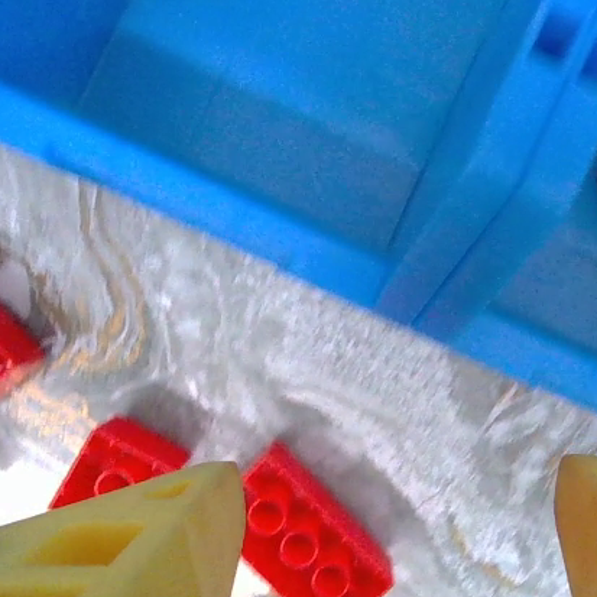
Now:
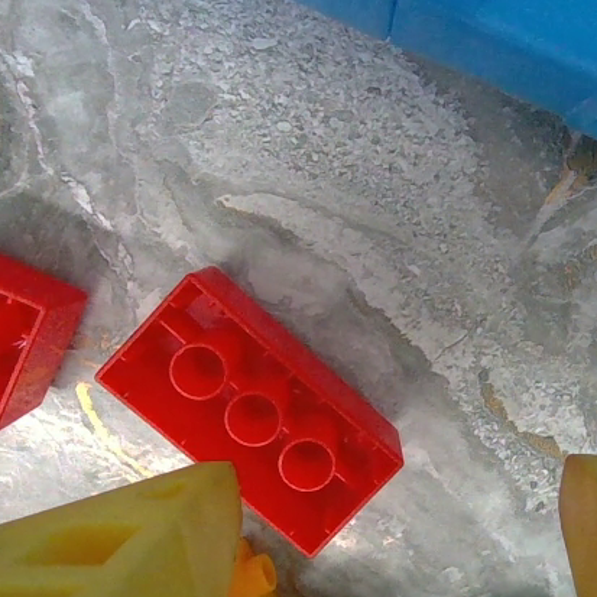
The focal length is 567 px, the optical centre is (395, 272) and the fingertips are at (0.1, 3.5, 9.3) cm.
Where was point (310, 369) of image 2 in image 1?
[334, 510]
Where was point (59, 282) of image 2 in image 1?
[172, 444]
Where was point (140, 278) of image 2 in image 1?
[225, 442]
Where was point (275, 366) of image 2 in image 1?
[312, 511]
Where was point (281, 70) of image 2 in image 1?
[328, 313]
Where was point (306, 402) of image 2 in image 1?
[331, 536]
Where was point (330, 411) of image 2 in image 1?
[346, 542]
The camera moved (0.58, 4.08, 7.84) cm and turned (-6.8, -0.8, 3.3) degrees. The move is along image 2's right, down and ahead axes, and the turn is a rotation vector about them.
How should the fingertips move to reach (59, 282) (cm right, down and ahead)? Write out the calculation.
Match in image 1: (172, 444)
Lens distortion: small
Without the rotation = (172, 444) rotated by (6.8, 0.8, -3.3) degrees = (195, 384)
Disparity in x = 195 - 59 = 136 px
Pixels from centre = 195 - 395 = -200 px
Depth = (focal length * move right - pixels from centre * move ahead) / disparity = (567 * 0.58 - (-200) * 7.84) / 136 = (328.86 - (-1568)) / 136 = 1896.86 / 136 = 13.9 cm
Right of the camera = (x - centre x) * depth / focal length = (59 - 395) * 13.9 / 567 = -8.2 cm
Down from the camera = (y - centre y) * depth / focal length = (282 - 272) * 13.9 / 567 = 0.2 cm
From the fingertips = (right, down, depth) - fingertips = (-8.2, 0.2, 13.9) - (0.1, 3.5, 9.3) = (-8.3, -3.3, 4.6) cm
Between the fingers? no
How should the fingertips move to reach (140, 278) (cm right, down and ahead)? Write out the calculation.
Match in image 1: (225, 442)
Lens distortion: small
Without the rotation = (225, 442) rotated by (6.8, 0.8, -3.3) degrees = (246, 379)
Disparity in x = 246 - 140 = 106 px
Pixels from centre = 246 - 395 = -149 px
Depth = (focal length * move right - pixels from centre * move ahead) / disparity = (567 * 0.58 - (-149) * 7.84) / 106 = (328.86 - (-1168.16)) / 106 = 1497.02 / 106 = 14.1 cm
Right of the camera = (x - centre x) * depth / focal length = (140 - 395) * 14.1 / 567 = -6.3 cm
Down from the camera = (y - centre y) * depth / focal length = (278 - 272) * 14.1 / 567 = 0.1 cm
From the fingertips = (right, down, depth) - fingertips = (-6.3, 0.1, 14.1) - (0.1, 3.5, 9.3) = (-6.4, -3.4, 4.8) cm
Between the fingers? no
